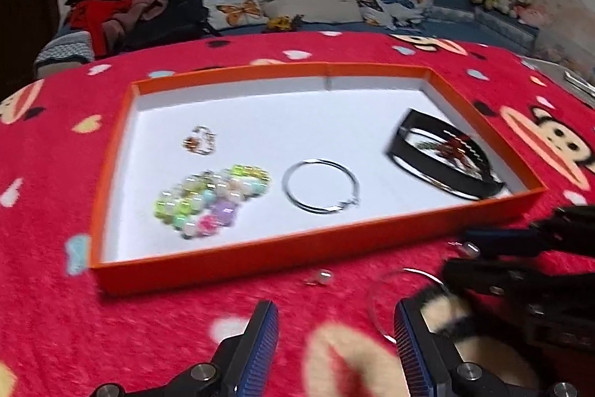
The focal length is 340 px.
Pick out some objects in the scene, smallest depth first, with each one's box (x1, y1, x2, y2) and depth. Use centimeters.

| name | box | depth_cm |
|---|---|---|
| colorful bead bracelet | [154, 164, 270, 239] | 19.2 |
| black bracelet | [387, 109, 505, 199] | 23.1 |
| orange shallow box | [91, 63, 545, 295] | 27.2 |
| stuffed toy | [515, 4, 549, 28] | 161.5 |

